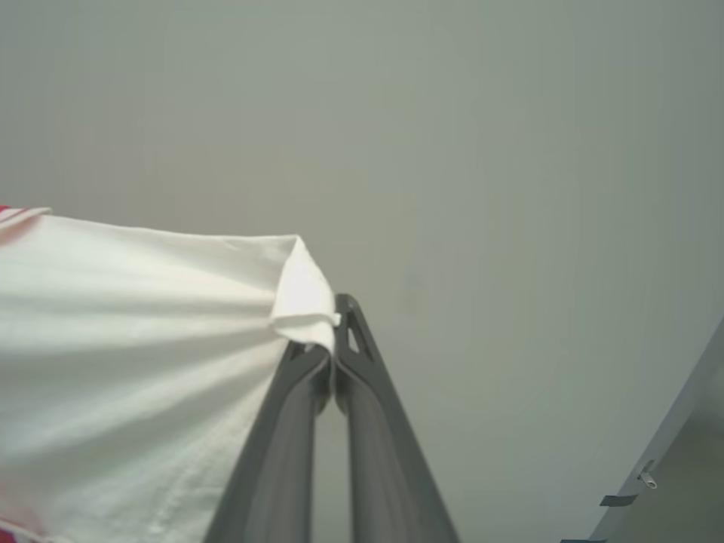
Tell me if pixel 522,326 is farther away than pixel 580,79. Write 1 for yes and 0 for no.
Answer: 1
Please give distance of pixel 580,79 from pixel 522,326. [metres]
Answer: ~0.243 m
Give me the depth of pixel 555,216. [metres]
Answer: ~0.384 m
Estimate the distance from the camera to pixel 664,243. [metres]
Answer: ~0.399 m
